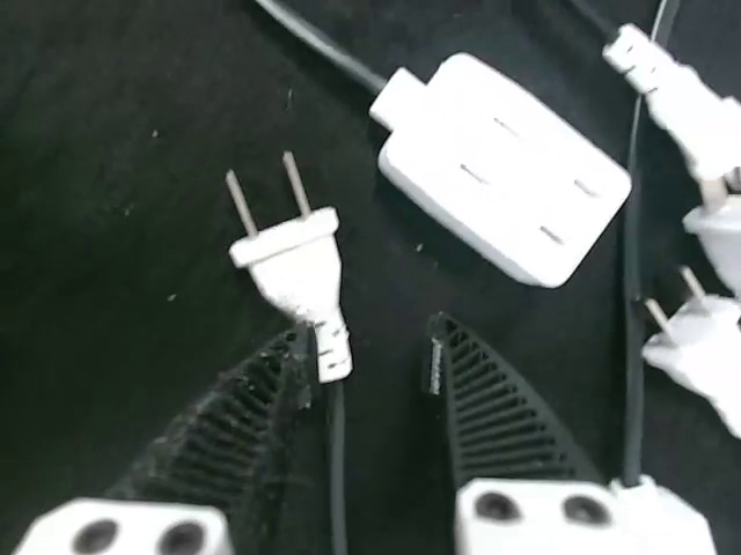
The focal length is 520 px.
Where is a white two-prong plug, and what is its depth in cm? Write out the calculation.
Pixel: (292, 259)
Endpoints: (250, 272), (341, 264)
Size in the image = sqrt((341 - 250)**2 + (272 - 264)**2) = 91 px
True size ~ 2.1 cm
Distance from the camera = focal length * true size / size in the image = 520 * 2.1 / 91 = 12.0 cm
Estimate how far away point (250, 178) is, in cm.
12.2
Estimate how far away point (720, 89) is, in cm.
13.1
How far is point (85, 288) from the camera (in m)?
0.12
